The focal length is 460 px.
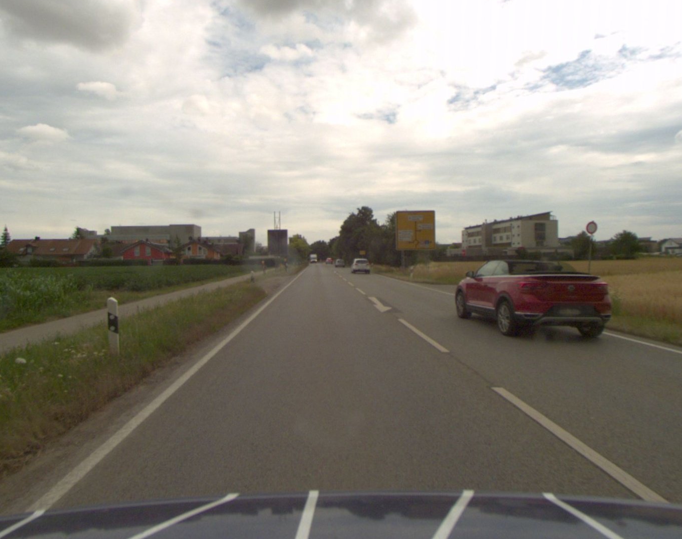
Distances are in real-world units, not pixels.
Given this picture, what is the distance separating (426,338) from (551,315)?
273cm

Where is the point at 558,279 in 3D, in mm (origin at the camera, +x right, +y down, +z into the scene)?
(3717, 163, 8107)

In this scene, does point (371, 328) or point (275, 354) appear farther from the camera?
point (371, 328)

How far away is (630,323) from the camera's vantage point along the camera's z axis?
6690mm

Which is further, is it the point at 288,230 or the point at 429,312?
the point at 288,230

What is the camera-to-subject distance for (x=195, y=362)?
24.2 feet

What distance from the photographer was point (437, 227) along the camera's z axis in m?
41.5

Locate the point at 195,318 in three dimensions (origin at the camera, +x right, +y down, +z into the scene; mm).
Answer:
(-3452, 1156, 10623)

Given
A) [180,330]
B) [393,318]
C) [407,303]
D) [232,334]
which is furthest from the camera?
[407,303]

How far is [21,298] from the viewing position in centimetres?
1374

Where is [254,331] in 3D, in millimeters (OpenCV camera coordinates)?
(-2010, 1418, 10352)

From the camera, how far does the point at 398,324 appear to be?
11081 mm

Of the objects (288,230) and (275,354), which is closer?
(275,354)

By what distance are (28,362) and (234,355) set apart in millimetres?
3079

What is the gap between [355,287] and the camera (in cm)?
2438

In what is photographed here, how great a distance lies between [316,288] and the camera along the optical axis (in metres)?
24.5

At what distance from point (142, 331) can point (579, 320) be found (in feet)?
24.5

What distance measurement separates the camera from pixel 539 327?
7.51 meters

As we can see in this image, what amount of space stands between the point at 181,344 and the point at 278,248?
3721 centimetres

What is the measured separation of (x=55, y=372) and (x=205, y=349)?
3340 millimetres

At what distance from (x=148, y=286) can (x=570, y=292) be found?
23.3 metres

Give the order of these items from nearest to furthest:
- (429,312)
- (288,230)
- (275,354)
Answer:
(275,354), (429,312), (288,230)

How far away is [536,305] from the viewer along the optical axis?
759 cm
